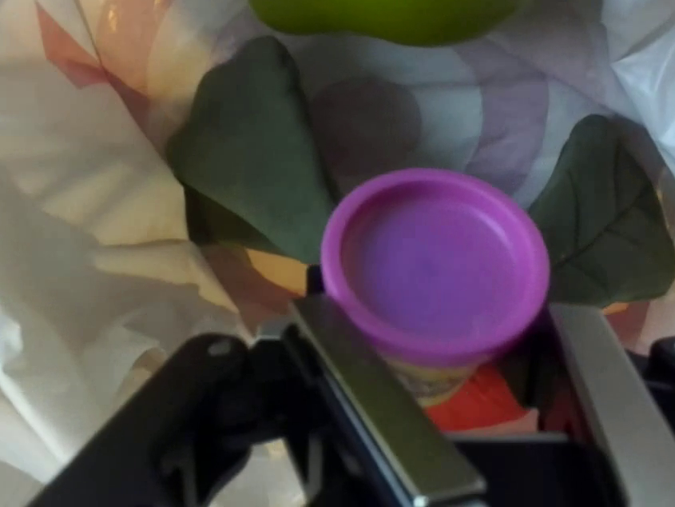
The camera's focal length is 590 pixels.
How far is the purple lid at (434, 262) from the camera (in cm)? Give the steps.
Real span ~ 4.8 cm
Edges: (358, 186), (513, 342)
Span in the image = sqrt((513 - 358)**2 + (342 - 186)**2) = 220 px
Depth = focal length * real span / span in the image = 590 * 4.8 / 220 = 12.9 cm
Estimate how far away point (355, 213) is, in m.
0.137
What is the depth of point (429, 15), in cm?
14.1
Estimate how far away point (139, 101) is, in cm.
23.1
